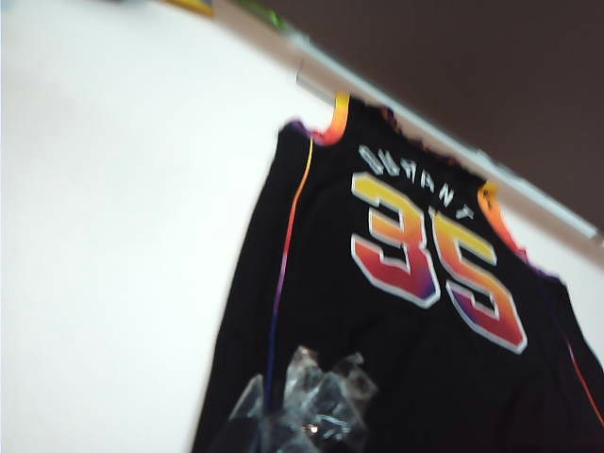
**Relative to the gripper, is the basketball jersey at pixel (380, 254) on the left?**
no

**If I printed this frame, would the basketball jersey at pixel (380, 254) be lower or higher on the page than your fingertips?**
higher

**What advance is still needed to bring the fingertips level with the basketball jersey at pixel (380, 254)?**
around 27.9 centimetres

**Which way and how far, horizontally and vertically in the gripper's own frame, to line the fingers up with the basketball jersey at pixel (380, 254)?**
7.4 centimetres to the right, 13.9 centimetres down

